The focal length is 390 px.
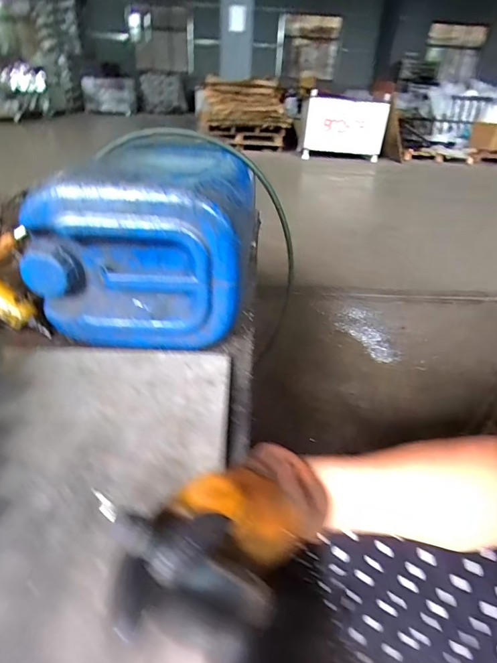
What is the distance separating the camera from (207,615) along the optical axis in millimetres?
223

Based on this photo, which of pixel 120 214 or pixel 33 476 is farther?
pixel 120 214

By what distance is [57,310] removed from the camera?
0.56m

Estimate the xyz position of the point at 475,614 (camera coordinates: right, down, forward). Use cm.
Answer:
(18.4, 22.9, 31.9)

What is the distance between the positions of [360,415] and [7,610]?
3.177 ft

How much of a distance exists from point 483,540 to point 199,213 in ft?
1.38

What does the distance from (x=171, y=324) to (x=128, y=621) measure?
1.216ft

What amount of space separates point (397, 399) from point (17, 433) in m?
1.02

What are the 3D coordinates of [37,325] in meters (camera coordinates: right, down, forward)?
(-0.322, -0.010, 0.600)

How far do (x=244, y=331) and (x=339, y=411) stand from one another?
1.914 feet

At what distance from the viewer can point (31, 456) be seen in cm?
39.3

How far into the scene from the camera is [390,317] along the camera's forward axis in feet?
5.24

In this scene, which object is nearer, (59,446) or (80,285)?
(59,446)

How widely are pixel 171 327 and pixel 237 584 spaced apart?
1.150 feet

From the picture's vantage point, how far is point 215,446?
16.10 inches

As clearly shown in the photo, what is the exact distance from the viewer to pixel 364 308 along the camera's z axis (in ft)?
5.51

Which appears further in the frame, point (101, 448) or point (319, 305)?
point (319, 305)

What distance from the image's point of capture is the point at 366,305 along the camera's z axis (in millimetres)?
1733

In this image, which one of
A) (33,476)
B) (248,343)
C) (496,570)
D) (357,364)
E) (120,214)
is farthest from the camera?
(357,364)

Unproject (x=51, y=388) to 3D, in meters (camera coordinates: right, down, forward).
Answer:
(-0.239, 0.069, 0.480)

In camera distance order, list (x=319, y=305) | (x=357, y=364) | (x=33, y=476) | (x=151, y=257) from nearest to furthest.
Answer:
1. (x=33, y=476)
2. (x=151, y=257)
3. (x=357, y=364)
4. (x=319, y=305)

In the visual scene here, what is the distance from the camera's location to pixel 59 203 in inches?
18.34

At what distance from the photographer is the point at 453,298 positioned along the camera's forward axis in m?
1.78
